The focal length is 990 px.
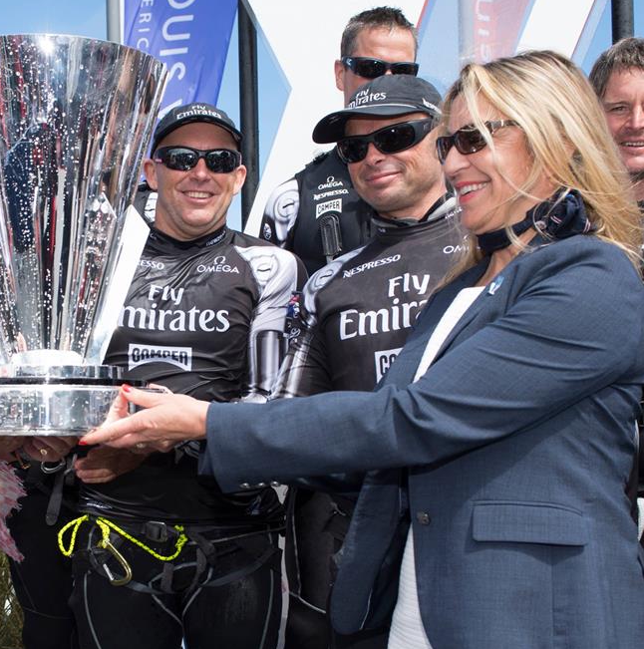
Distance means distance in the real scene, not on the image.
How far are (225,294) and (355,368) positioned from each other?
505 millimetres

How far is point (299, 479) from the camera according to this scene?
1.96 meters

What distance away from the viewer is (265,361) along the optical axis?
3.03 m

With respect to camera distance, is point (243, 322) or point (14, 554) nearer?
point (14, 554)

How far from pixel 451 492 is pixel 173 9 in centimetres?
835

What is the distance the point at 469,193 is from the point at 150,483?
4.74 ft

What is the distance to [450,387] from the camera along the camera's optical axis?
5.43 feet

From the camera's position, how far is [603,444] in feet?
5.55

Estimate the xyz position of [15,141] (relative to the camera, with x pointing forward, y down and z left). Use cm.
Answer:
(209, -38, 64)

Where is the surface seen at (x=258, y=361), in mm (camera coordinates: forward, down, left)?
(3028, 113, 193)

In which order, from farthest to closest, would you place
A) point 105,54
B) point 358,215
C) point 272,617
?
point 358,215 → point 272,617 → point 105,54

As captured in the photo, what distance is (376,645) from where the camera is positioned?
2035 mm

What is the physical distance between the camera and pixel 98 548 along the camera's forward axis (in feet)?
9.33

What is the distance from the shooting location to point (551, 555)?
5.33ft

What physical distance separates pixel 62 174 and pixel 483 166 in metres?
0.90

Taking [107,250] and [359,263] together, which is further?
[359,263]

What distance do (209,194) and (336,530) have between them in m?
1.12

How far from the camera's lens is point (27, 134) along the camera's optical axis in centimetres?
209

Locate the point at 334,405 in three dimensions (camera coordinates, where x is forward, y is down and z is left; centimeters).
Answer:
(171, 14, -2)

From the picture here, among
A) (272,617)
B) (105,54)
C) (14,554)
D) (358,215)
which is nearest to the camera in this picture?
(105,54)

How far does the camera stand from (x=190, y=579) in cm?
283

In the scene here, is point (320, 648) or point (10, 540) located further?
point (320, 648)

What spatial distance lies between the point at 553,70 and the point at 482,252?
15.6 inches
